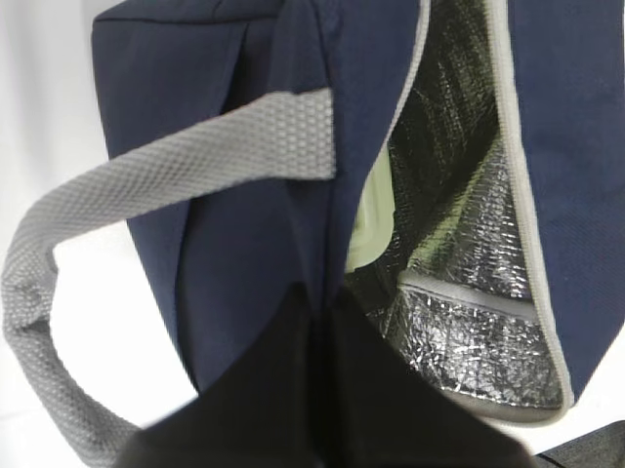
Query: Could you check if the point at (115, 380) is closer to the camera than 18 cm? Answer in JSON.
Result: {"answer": false}
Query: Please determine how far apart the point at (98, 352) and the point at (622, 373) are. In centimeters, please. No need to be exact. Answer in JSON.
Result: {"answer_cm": 34}
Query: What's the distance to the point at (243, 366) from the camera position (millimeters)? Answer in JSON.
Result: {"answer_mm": 79}
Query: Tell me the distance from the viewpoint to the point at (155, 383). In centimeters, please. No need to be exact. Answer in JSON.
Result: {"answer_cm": 28}
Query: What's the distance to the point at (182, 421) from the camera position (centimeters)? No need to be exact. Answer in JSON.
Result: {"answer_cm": 6}
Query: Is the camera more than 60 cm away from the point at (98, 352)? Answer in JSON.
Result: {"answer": false}
